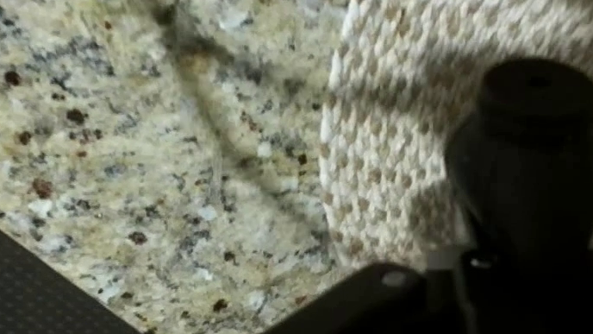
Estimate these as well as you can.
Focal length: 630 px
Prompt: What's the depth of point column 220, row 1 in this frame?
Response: 10.1 inches.

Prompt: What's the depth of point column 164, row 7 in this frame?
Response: 10.0 inches.

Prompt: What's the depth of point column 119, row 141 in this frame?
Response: 10.8 inches.

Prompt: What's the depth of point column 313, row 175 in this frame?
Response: 12.1 inches.

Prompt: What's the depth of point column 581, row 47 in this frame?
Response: 12.2 inches.

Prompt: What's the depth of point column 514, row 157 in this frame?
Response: 4.6 inches.

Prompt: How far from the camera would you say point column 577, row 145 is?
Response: 4.5 inches.

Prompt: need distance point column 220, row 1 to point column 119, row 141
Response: 2.8 inches.

